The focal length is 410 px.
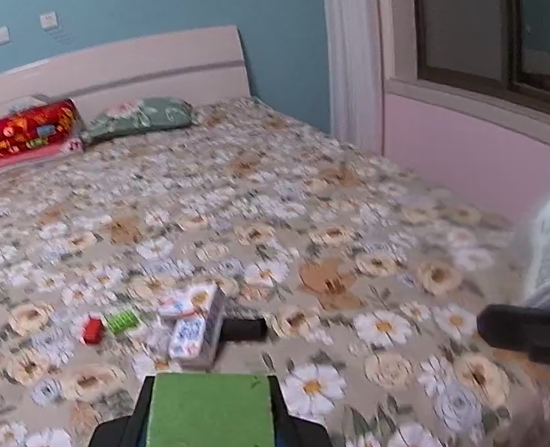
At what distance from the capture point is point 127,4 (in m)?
1.921

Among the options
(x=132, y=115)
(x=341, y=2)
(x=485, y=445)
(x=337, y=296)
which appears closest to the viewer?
(x=485, y=445)

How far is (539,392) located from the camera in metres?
0.451

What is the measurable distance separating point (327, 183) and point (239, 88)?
4.614ft

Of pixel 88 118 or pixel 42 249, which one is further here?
pixel 88 118

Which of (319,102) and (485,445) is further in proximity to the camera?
(319,102)

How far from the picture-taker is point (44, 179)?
142.2cm

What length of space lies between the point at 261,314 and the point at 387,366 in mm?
210

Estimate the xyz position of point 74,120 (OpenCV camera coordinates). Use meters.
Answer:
(-0.947, -0.537, 1.784)

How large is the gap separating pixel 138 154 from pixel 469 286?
1.300m

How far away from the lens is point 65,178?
4.516 feet

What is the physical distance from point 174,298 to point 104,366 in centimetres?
14.9

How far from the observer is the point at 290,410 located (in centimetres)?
43.4

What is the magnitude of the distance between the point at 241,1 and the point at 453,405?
2.314m

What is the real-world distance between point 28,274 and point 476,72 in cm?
200.7

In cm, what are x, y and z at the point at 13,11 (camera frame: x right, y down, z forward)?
(-132.4, -122.8, 166.6)

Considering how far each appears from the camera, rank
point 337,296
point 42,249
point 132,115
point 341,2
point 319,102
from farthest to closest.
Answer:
point 319,102 → point 341,2 → point 132,115 → point 42,249 → point 337,296

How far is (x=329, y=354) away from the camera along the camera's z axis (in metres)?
0.515

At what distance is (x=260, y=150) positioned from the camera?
1.424 metres

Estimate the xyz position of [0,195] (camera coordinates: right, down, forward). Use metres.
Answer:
(-1.058, -0.150, 1.340)

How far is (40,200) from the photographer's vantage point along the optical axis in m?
1.204

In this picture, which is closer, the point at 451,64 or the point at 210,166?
the point at 210,166

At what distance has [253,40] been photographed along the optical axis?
2.261 metres
